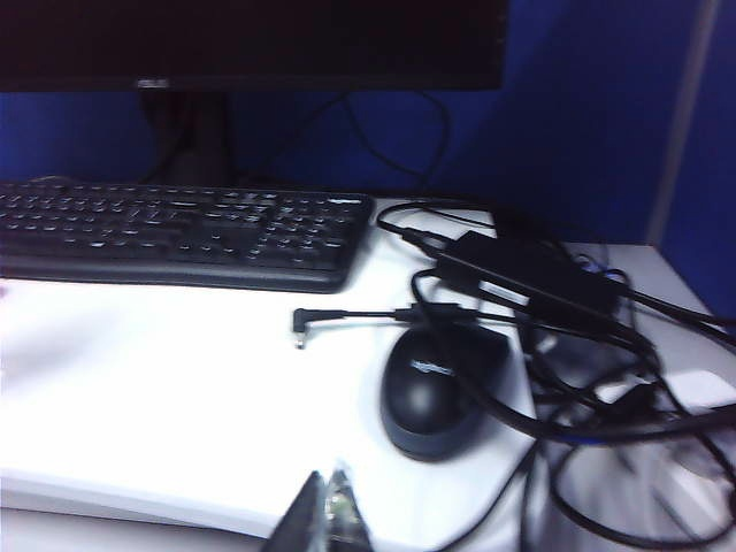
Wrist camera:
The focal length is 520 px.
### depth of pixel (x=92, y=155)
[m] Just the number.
0.662

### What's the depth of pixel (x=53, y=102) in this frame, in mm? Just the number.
637

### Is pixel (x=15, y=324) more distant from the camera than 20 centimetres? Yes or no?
Yes

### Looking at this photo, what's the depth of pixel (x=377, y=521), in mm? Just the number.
226

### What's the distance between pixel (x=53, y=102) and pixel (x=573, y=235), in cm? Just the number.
65.2

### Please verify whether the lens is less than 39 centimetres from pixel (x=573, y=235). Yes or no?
No

